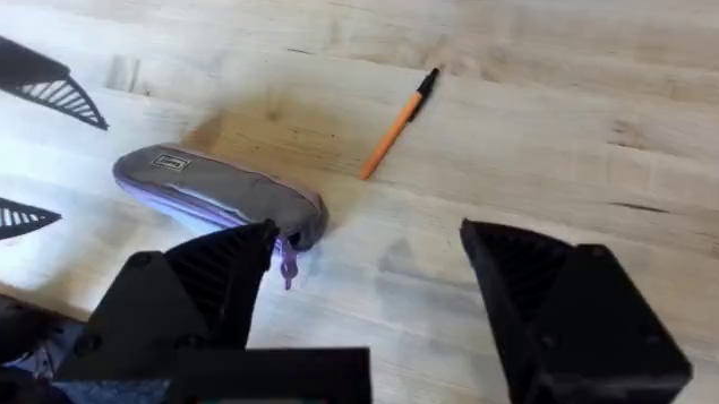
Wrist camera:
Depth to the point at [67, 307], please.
Estimated at 52.2 cm.
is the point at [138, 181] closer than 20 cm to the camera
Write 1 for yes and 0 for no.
0
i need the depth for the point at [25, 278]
About 53.8 cm.
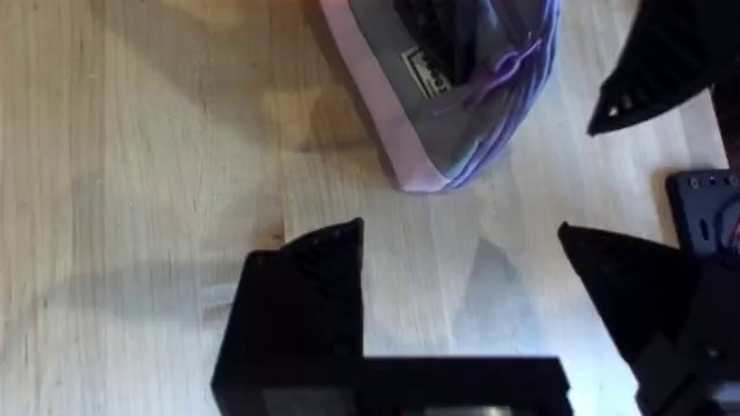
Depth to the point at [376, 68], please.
Estimated at 23.7 cm.
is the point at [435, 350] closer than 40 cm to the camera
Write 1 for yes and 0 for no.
1
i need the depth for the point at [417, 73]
About 22.7 cm.
